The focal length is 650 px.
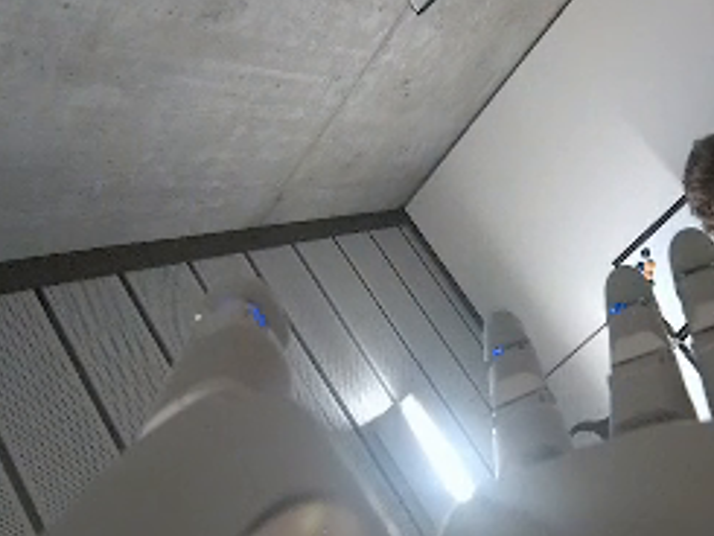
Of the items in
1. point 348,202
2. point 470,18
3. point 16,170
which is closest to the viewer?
point 16,170

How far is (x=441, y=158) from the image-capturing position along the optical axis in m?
2.61

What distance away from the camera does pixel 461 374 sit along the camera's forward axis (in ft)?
7.62

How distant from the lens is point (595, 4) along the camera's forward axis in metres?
2.15

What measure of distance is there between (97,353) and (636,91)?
5.830 feet

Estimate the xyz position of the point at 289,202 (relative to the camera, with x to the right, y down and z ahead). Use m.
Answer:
(-0.194, -0.196, 2.153)

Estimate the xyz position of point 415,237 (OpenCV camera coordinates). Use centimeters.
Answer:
(26.3, -11.9, 268.3)

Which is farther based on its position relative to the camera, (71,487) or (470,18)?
(470,18)

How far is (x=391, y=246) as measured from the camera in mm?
2545

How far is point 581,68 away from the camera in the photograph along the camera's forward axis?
221.2cm

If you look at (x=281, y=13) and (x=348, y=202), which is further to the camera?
(x=348, y=202)

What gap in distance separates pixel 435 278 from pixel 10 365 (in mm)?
1503

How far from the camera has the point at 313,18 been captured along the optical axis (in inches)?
61.45

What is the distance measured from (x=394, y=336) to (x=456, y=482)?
585 millimetres

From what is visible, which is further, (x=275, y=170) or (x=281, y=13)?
(x=275, y=170)

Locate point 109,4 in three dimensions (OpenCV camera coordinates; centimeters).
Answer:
(-41.8, -42.7, 122.7)

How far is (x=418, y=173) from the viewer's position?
2569mm

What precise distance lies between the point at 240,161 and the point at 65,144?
48.8 centimetres

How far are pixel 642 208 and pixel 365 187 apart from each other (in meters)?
1.00

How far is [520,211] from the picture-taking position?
2.43m

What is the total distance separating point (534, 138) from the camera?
236.0cm

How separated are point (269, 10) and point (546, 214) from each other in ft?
4.34

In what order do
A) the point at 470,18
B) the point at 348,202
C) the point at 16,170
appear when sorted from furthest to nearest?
1. the point at 348,202
2. the point at 470,18
3. the point at 16,170
